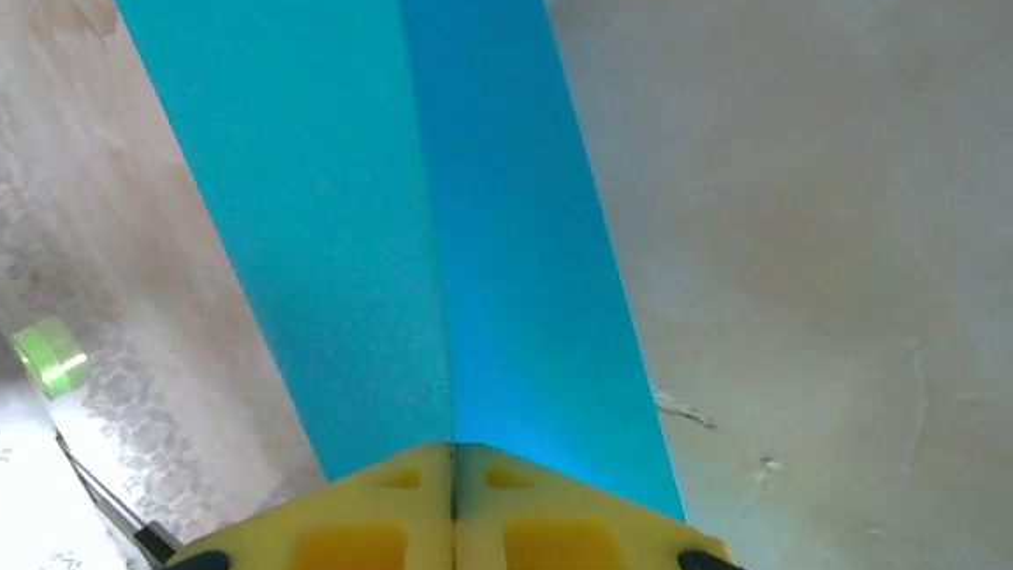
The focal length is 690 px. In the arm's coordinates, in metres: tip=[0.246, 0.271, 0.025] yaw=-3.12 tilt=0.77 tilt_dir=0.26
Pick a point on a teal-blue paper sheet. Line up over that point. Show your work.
Teal-blue paper sheet: pixel (342, 32)
Where the gripper would land: (500, 435)
Offset right in the image ~ -0.031 m
Offset up in the image ~ 0.052 m
Image right, in the arm's axes = (cos(yaw), sin(yaw)) = (cos(-3.12), sin(-3.12)) = (-1.000, -0.022)
Image up, in the arm's axes = (-sin(yaw), cos(yaw)) = (0.022, -1.000)
Move = offset right * image right + offset up * image up = -0.031 * (-1.000, -0.022) + 0.052 * (0.022, -1.000) = (0.032, -0.051) m
Target = tip + move = (0.246, 0.271) + (0.032, -0.051) = (0.278, 0.220) m
Length of the move = sqrt(0.032**2 + (-0.051)**2) = 0.060 m
Already lined up (within 0.02 m)? 0.060 >= 0.02, so no
